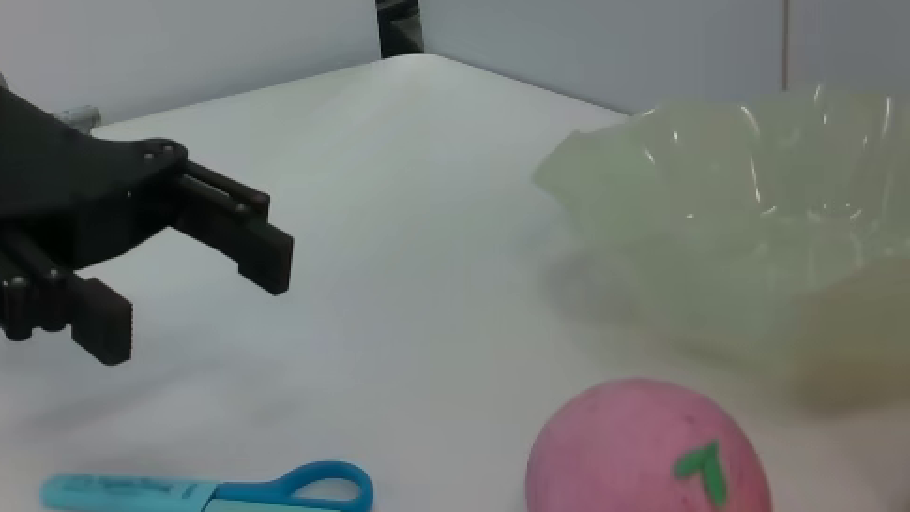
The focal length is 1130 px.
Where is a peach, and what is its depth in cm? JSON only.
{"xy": [648, 494], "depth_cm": 30.1}
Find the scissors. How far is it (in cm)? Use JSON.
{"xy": [218, 503], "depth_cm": 38.5}
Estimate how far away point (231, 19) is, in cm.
89.8
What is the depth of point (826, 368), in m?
0.428
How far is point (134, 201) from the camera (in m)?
0.381
